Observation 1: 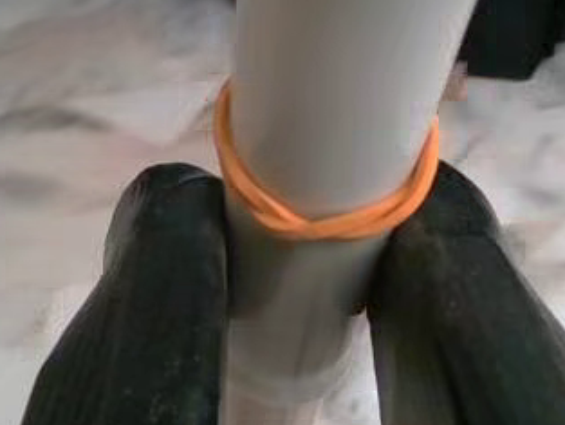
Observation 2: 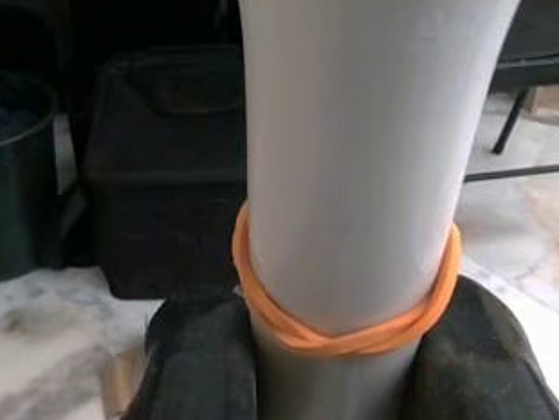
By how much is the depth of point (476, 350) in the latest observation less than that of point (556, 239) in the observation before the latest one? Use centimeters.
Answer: 102.2
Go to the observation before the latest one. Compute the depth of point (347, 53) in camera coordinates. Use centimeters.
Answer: 6.3
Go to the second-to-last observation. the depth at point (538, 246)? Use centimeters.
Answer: 108.9
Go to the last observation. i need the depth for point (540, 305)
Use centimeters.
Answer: 124.9
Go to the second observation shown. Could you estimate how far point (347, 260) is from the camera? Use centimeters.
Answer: 6.9
